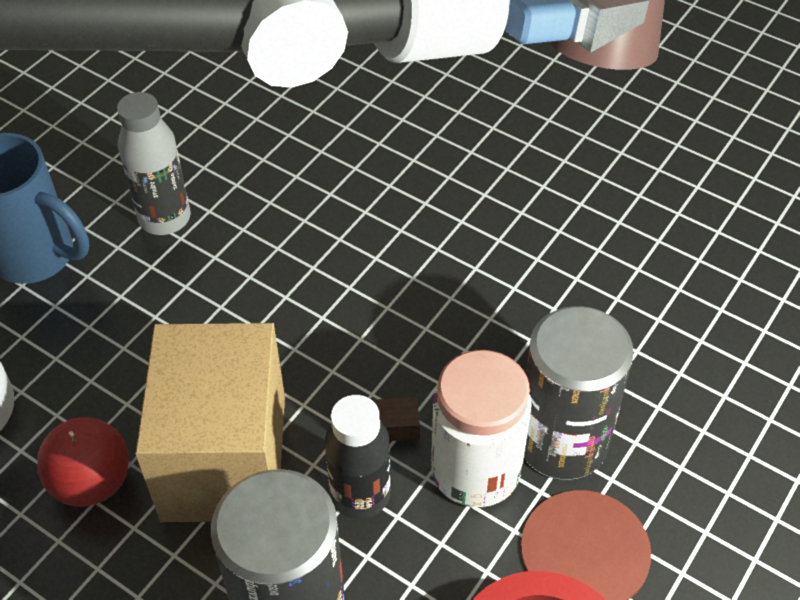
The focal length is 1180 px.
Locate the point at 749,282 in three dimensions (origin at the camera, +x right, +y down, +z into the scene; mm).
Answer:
(278, -14, 937)

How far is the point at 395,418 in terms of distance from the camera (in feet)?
2.75

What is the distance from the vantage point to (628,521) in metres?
0.81

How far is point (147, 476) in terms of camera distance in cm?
75.9

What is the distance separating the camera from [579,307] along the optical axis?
770 mm

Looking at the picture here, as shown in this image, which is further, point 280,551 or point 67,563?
point 67,563

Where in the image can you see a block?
(400, 417)

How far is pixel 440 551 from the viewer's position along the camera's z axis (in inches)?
31.38

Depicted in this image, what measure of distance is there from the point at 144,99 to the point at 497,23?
0.993 feet

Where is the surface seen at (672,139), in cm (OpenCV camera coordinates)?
(23.9, -14.1, 103.4)

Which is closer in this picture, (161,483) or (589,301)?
(161,483)

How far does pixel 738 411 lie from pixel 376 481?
0.917 feet

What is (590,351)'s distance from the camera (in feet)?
2.45

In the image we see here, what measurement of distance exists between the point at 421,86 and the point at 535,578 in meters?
0.51

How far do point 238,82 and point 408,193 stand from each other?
208 millimetres

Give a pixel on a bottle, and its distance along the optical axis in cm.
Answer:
(358,458), 75.2 cm

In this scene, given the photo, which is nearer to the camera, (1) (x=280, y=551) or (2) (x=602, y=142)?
(1) (x=280, y=551)

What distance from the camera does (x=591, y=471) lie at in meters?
0.83

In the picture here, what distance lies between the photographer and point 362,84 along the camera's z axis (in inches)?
42.49
